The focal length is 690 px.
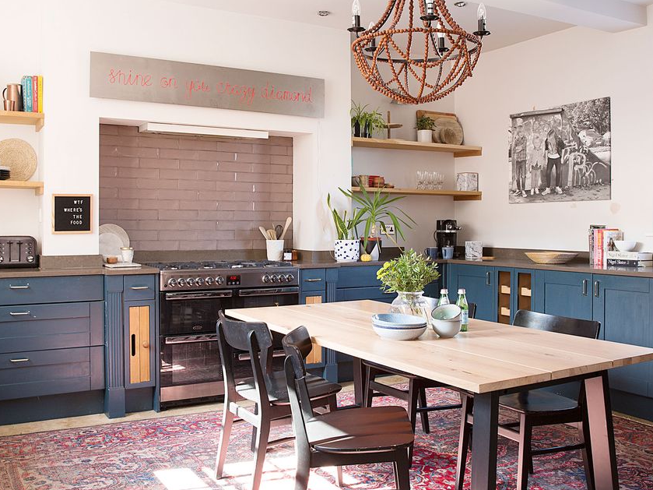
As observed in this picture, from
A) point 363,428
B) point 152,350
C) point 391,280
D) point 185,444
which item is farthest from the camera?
point 152,350

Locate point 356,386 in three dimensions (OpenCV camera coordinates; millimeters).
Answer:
(164, 767, 3741)

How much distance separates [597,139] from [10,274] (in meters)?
4.44

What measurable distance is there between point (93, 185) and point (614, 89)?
13.1ft

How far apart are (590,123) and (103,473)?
442 centimetres

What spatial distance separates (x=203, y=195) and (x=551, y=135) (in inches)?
117

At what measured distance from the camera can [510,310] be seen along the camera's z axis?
5.50 m

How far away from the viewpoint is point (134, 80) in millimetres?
4860

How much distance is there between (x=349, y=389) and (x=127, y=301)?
182cm

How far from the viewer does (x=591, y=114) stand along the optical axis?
5.56 m

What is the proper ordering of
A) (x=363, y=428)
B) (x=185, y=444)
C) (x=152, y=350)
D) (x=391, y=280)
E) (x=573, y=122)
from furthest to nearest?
1. (x=573, y=122)
2. (x=152, y=350)
3. (x=185, y=444)
4. (x=391, y=280)
5. (x=363, y=428)

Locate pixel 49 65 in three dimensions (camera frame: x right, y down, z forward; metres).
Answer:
(-1.87, -1.21, 4.65)

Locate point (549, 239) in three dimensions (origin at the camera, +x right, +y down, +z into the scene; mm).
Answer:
(1921, -47, 5928)

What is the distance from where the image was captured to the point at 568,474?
3523mm

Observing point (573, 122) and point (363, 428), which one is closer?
point (363, 428)

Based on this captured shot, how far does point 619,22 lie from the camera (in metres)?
5.09

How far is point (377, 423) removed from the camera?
9.09ft

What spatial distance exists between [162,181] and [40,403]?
187cm

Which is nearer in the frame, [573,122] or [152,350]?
[152,350]

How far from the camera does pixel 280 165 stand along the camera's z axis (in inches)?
233

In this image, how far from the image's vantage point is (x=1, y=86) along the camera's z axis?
486 centimetres

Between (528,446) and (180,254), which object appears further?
(180,254)

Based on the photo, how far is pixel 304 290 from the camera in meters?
5.30
